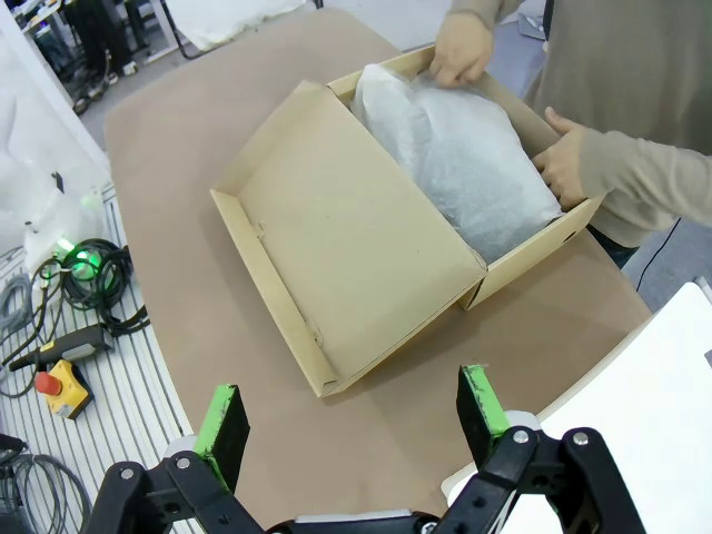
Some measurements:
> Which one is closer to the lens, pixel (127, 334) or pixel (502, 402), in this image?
pixel (502, 402)
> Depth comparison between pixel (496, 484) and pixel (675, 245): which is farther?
pixel (675, 245)
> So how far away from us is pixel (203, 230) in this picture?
563 millimeters
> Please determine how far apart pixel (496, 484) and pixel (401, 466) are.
369 millimeters
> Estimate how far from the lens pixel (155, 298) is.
521 millimeters
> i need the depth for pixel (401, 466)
410 millimeters
